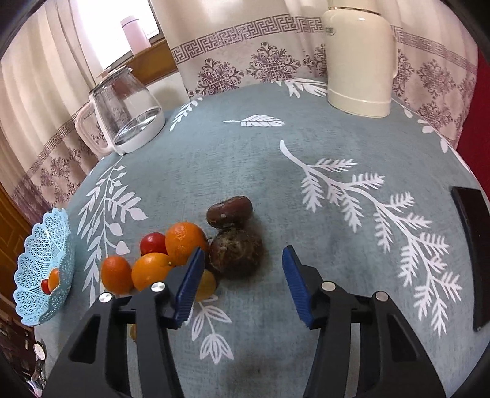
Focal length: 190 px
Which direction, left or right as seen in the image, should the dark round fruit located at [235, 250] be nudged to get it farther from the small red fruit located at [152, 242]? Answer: right
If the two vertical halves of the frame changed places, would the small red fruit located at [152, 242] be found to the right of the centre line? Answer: yes
